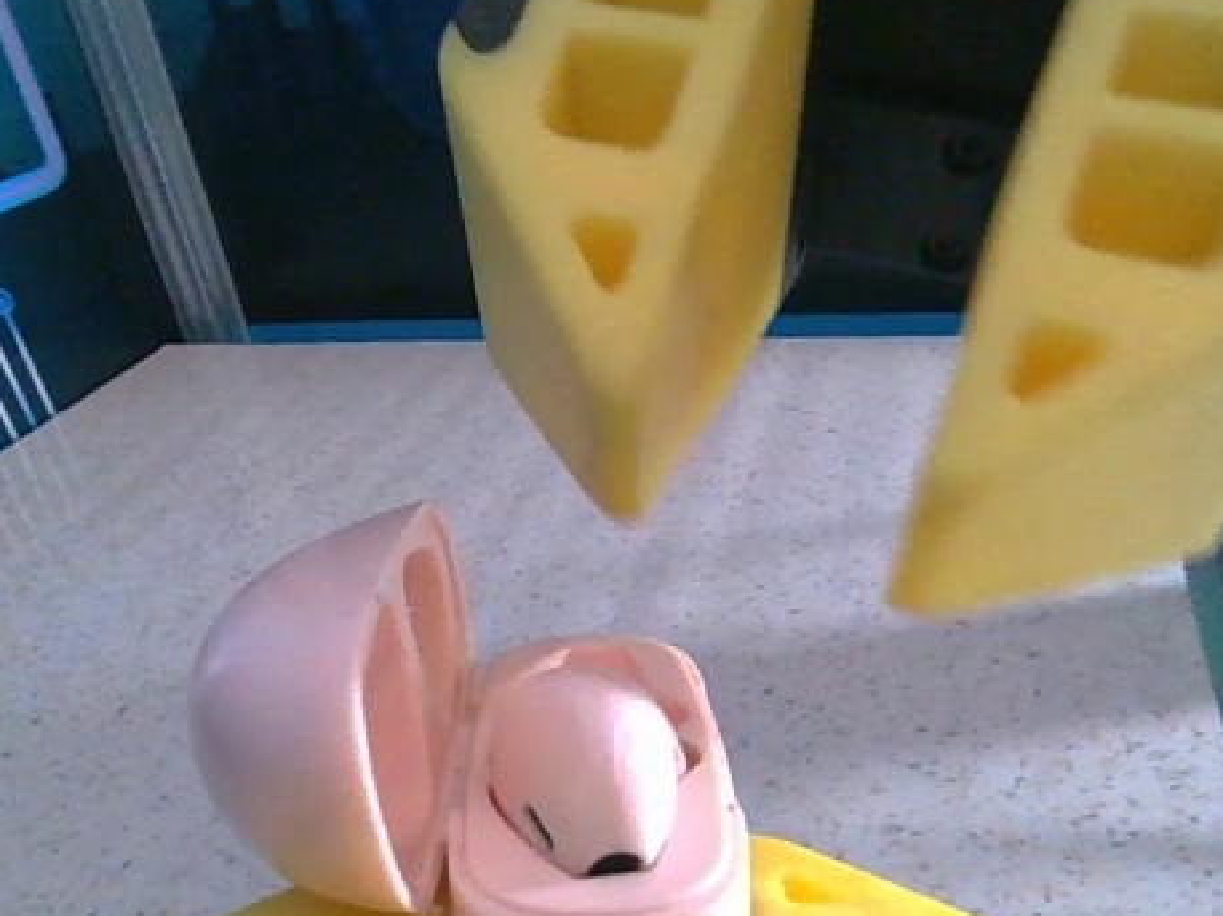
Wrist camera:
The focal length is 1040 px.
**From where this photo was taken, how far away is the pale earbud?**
It's roughly 6.8 cm from the lens.

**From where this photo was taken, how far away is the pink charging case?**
It's roughly 6.0 cm from the lens.

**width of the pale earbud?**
Probably around 1.3 cm.

